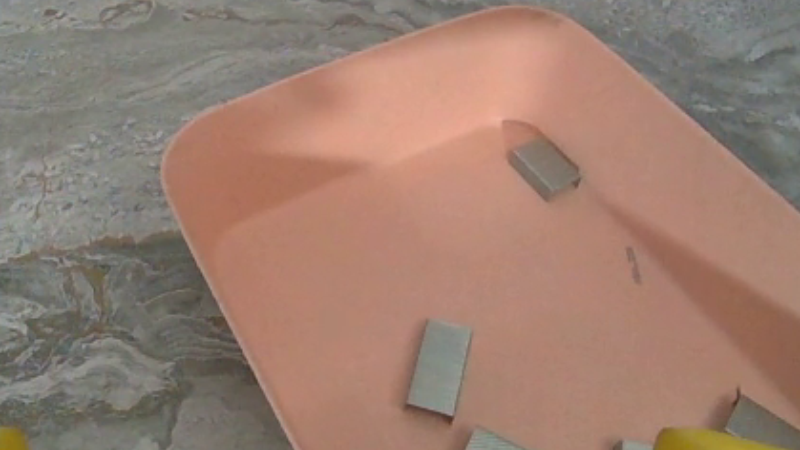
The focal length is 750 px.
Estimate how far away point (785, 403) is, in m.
0.190
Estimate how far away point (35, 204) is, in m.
0.235
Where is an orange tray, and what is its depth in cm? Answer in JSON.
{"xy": [283, 132], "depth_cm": 21.5}
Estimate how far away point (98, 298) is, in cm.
21.4
